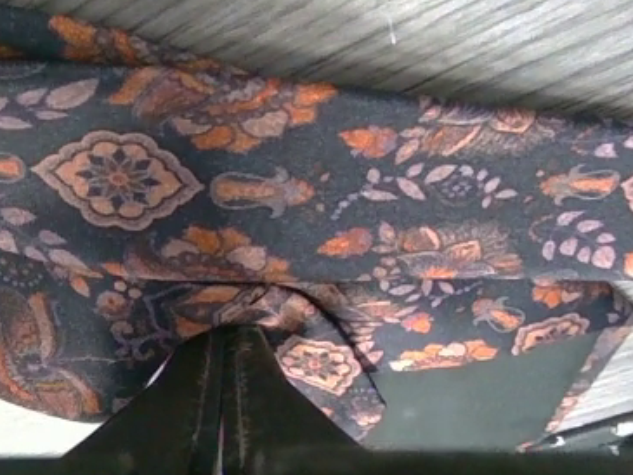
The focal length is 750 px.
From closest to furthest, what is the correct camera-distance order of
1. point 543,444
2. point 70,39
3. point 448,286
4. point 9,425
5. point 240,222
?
point 70,39 < point 240,222 < point 448,286 < point 9,425 < point 543,444

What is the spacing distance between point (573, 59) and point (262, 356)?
63 mm

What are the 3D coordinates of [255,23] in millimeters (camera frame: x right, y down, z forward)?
(-8, -27, 94)

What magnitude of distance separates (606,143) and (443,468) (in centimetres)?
9.5

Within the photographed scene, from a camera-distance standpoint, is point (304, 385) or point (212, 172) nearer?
point (212, 172)

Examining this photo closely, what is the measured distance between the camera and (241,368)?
0.111 m

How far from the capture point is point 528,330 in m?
0.152

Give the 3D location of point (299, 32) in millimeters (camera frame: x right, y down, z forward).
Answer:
(-2, -26, 97)

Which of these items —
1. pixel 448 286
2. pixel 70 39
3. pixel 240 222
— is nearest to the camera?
pixel 70 39

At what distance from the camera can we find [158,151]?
0.103 meters

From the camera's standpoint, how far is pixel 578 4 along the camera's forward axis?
102 millimetres

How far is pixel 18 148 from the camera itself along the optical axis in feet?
0.322

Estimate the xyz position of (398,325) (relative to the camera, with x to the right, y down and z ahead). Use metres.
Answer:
(0.015, 0.016, 0.143)

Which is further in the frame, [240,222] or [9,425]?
[9,425]

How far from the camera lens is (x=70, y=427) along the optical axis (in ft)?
0.546

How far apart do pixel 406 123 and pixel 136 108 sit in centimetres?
3.8

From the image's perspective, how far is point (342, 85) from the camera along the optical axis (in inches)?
4.11

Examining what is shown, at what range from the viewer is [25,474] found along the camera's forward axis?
3.2cm

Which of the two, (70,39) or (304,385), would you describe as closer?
(70,39)

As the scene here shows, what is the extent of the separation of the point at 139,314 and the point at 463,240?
0.055m

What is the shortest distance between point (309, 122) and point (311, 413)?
0.040m

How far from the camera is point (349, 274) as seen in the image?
0.414ft
